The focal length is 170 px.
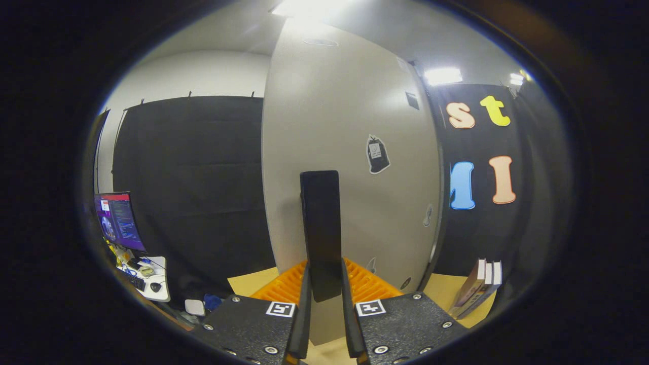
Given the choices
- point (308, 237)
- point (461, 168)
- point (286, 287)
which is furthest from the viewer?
point (461, 168)

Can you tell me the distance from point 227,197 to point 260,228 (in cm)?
36.3

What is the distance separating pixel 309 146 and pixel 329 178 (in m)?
0.047

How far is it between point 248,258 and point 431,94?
1470 millimetres

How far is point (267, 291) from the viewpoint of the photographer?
83mm

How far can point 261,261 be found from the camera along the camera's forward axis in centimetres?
113.0

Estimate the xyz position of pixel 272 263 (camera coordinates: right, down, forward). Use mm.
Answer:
(-465, 694, 1176)

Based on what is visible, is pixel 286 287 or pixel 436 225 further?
pixel 436 225

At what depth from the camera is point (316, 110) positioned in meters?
0.148

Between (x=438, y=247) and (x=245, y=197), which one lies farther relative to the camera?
(x=245, y=197)

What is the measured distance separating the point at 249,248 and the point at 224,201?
44.3 centimetres

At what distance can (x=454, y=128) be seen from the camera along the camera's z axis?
0.745 metres

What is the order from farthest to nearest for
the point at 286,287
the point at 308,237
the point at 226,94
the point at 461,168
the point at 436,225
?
the point at 226,94
the point at 461,168
the point at 436,225
the point at 308,237
the point at 286,287

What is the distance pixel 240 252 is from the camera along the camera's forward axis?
3.426 ft

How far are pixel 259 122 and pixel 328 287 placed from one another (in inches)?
54.13

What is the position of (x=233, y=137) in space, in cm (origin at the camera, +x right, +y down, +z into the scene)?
(-70.9, -44.1, 104.2)

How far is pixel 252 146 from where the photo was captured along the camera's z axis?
1131 mm

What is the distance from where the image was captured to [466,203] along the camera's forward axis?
715mm

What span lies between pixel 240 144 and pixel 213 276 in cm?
120.3

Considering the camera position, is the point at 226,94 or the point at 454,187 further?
the point at 226,94

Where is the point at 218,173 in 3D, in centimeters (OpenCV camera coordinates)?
(-77.9, -12.5, 98.2)

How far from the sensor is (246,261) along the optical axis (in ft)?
3.476
